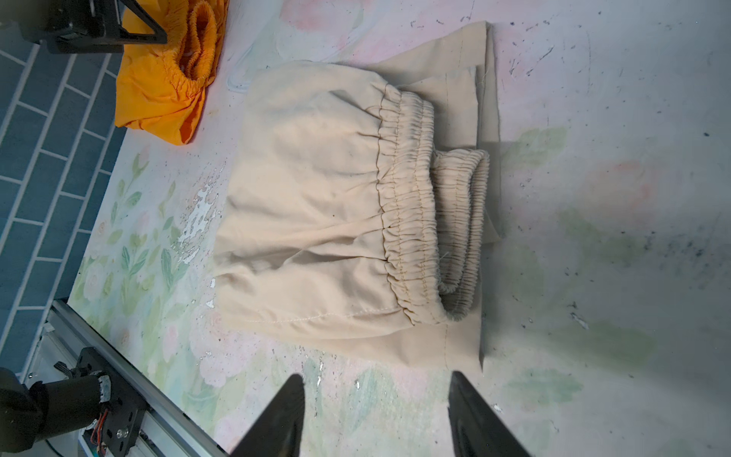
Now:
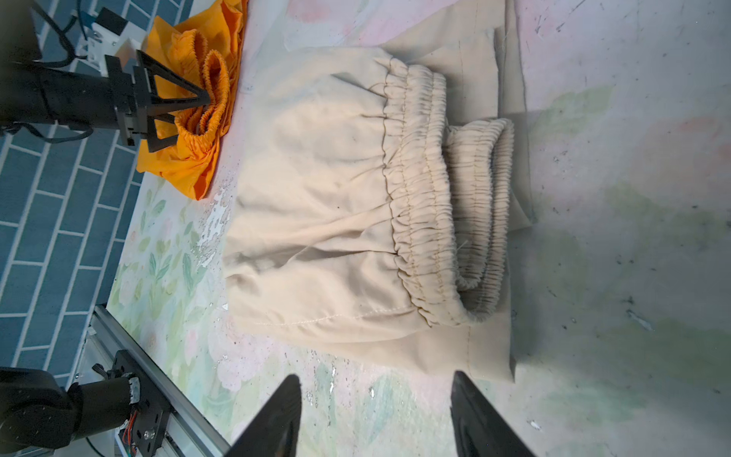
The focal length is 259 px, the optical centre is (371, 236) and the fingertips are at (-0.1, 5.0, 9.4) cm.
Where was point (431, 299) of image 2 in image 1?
[416, 301]
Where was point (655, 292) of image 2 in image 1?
[592, 299]
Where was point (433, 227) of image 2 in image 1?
[419, 239]
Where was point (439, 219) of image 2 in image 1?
[425, 232]
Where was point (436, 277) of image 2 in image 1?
[422, 282]
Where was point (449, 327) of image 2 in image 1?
[430, 325]
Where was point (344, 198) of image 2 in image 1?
[339, 208]
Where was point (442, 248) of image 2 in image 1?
[427, 258]
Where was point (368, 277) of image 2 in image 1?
[360, 280]
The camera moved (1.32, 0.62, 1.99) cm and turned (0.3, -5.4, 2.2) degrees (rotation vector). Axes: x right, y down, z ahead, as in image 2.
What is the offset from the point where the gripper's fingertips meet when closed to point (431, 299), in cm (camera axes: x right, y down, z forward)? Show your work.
In image 1: (416, 301)
Lens distortion: small
Corrected for the turn = (416, 301) rotated by (-0.3, 5.4, -2.2) degrees = (444, 302)
Parallax in x = 444 − 431 = 13 px
Pixels from centre = 444 − 371 = 73 px
Depth = (focal length × move right − pixels from centre × move ahead) / parallax = (259 × 1.32 − 73 × 1.99) / 13 = (341.88 − 145.27) / 13 = 196.61 / 13 = 15.1 cm
Right of the camera ≈ 3.6 cm
Down from the camera ≈ 3.5 cm
From the fingertips = (right, down, depth) − fingertips = (3.6, 3.5, 15.1) − (-0.1, 5.0, 9.4) = (3.7, -1.5, 5.7) cm
Between the fingers? no
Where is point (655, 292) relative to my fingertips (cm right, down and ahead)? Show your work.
In image 1: (592, 299)
Lens distortion: small
Corrected for the turn = (592, 299) rotated by (-0.3, 5.4, -2.2) degrees = (641, 297)
Parallax in x = 641 − 655 = -14 px
Pixels from centre = 641 − 371 = 270 px
Depth = (focal length × move right − pixels from centre × move ahead) / parallax = (259 × 1.32 − 270 × 1.99) / (-14) = (341.88 − 537.3) / (-14) = -195.42 / (-14) = 14.0 cm
Right of the camera ≈ 15.4 cm
Down from the camera ≈ 2.8 cm
From the fingertips = (right, down, depth) − fingertips = (15.4, 2.8, 14.0) − (-0.1, 5.0, 9.4) = (15.5, -2.2, 4.6) cm
Between the fingers? no
